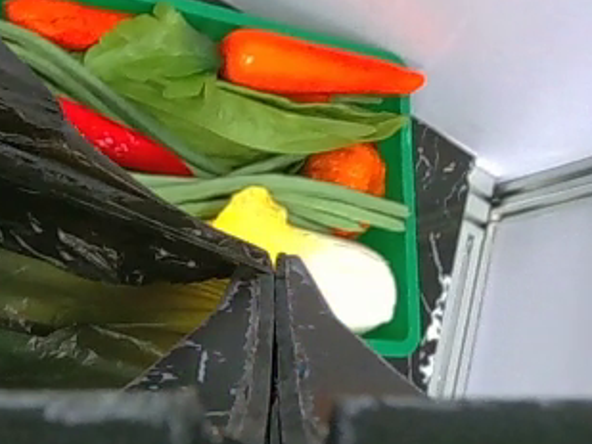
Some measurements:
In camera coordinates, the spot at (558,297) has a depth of 0.670 m.
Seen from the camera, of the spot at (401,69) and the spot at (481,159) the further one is the spot at (481,159).
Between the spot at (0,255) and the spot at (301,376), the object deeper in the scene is the spot at (0,255).
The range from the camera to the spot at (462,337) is 0.694 m.
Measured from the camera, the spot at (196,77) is 0.522 m away.
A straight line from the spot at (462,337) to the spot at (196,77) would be 0.348 m long.
